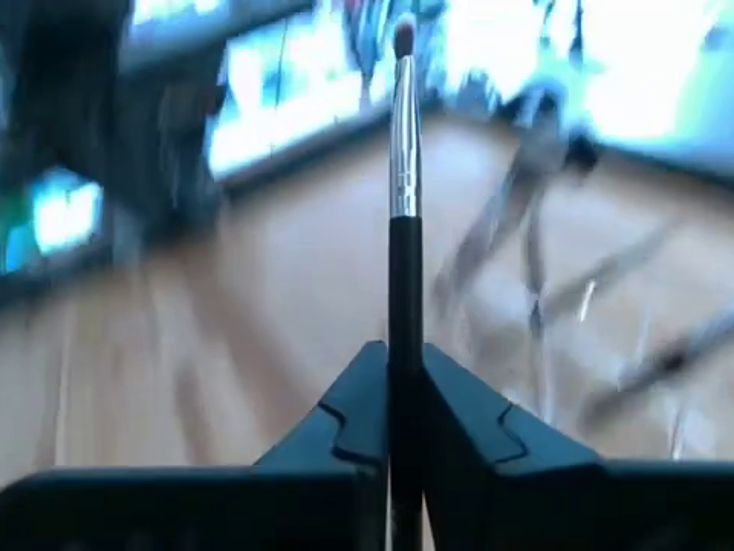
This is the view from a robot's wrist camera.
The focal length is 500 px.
**More than 10 cm between the camera and the point at (441, 317)? Answer yes or no.**
yes

**Does the point at (658, 436) lie beyond 40 cm of the camera? Answer yes or no.**
no

**How far back from the lens is the point at (621, 296) (cm)? Leave out the unit.**
31.3

**Work out which of the point at (158, 490) and the point at (433, 248) is closer to the camera.**
point at (158, 490)

**Say the depth of the point at (277, 138). Use cm. Leave out the unit.**
62.8

